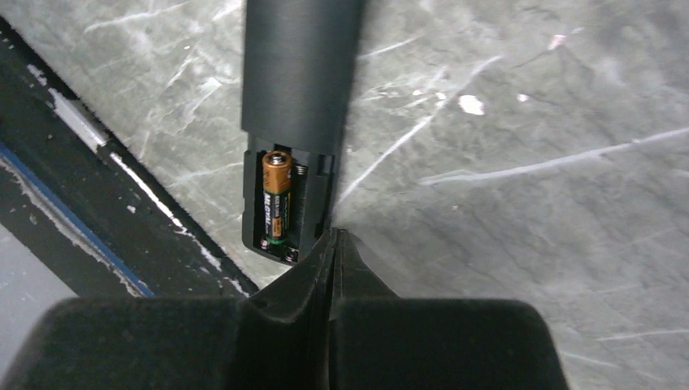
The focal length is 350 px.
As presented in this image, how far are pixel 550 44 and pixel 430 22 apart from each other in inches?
1.41

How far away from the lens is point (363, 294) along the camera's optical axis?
8.0 centimetres

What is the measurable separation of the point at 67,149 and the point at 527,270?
22.5cm

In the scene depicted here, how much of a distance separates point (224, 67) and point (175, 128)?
4.0cm

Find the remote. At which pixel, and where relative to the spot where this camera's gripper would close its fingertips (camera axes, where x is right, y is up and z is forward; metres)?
(301,74), offset (-0.011, 0.057, -0.034)

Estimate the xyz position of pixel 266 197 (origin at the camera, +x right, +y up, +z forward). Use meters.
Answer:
(-0.034, -0.001, 0.140)

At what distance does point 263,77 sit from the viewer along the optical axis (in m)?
0.119

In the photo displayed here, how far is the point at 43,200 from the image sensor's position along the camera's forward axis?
0.197 metres

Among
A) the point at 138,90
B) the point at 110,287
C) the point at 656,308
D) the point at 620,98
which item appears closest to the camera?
the point at 620,98

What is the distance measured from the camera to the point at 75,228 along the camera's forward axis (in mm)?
200

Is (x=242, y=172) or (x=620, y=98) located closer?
(x=620, y=98)

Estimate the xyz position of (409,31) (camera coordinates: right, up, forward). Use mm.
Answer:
(19, 52, 112)

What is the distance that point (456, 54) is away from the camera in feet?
0.364

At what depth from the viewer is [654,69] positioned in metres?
0.098

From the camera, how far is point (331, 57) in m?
0.114

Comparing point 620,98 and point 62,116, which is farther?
point 62,116

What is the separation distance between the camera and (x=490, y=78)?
111mm

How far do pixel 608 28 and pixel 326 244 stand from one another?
0.106 m
